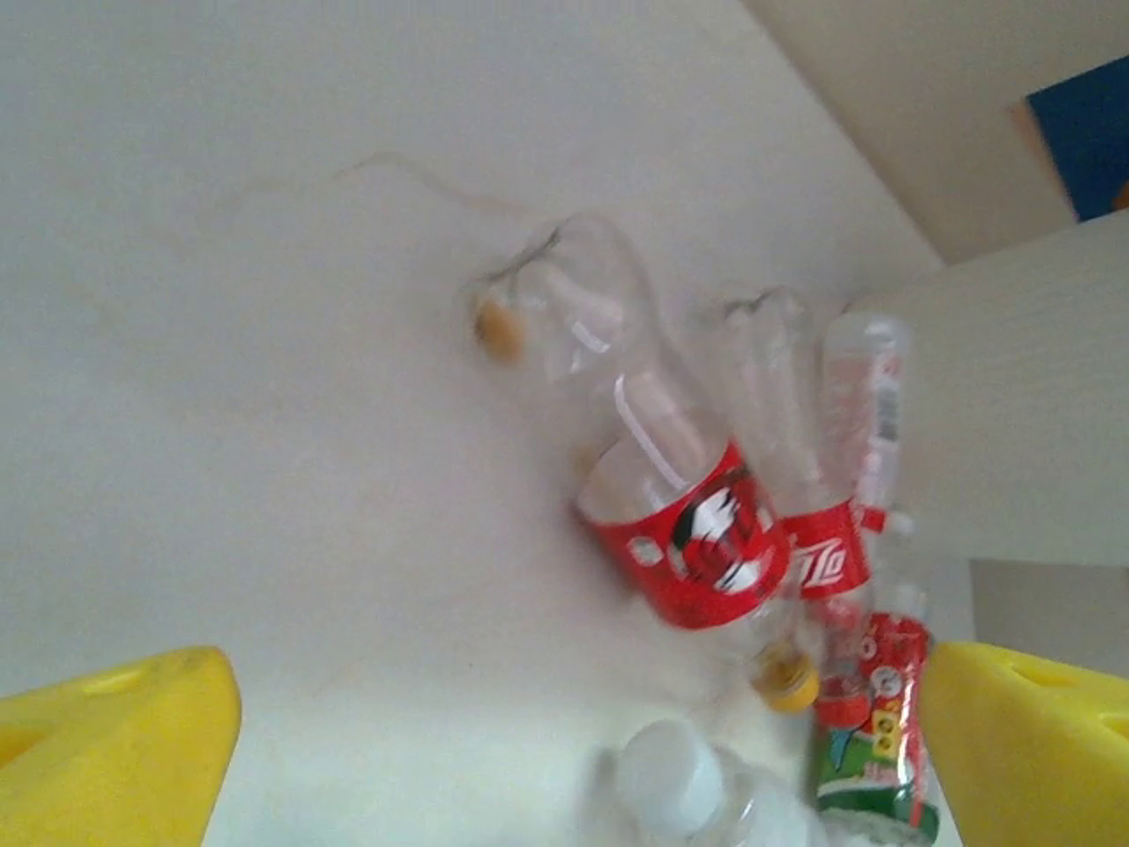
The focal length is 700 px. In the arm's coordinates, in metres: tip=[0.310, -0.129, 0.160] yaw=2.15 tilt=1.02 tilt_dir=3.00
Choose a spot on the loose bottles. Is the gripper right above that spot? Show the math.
Loose bottles: at (680, 512)
Spot straight below the gripper: (194, 640)
Error right in the picture ≈ 0.144 m
Error up in the picture ≈ 0.042 m
Picture right, in the arm's axes = (cos(yaw), sin(yaw)) = (cos(2.15), sin(2.15)) = (-0.547, 0.837)
Picture up, in the arm's axes = (-sin(yaw), cos(yaw)) = (-0.837, -0.547)
Move = error right × picture right + error up × picture up = 0.144 × (-0.547, 0.837) + 0.042 × (-0.837, -0.547) = (-0.114, 0.098) m
Target = tip + move = (0.310, -0.129) + (-0.114, 0.098) = (0.196, -0.031) m
Length of the move = √((-0.114)² + 0.098²) = 0.150 m
Lined up (within 0.02 m)? 0.150 ≥ 0.02, so no
